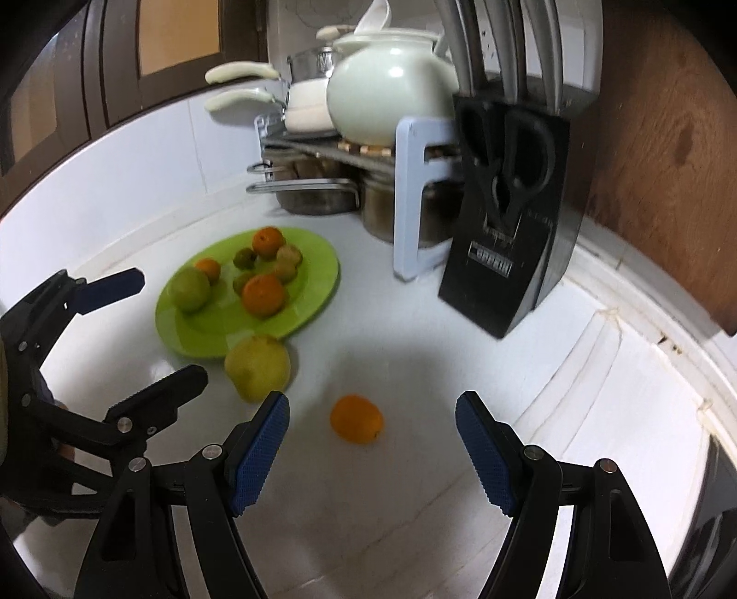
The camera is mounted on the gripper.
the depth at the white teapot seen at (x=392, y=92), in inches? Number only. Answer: 8
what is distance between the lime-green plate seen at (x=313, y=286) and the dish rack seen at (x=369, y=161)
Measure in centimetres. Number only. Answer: 14
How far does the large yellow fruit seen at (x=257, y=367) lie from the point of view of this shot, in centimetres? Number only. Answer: 18
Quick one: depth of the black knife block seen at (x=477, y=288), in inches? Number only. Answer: 9
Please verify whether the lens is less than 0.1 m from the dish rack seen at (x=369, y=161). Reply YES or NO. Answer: NO
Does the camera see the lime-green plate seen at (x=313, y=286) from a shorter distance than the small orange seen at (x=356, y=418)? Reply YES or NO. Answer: NO
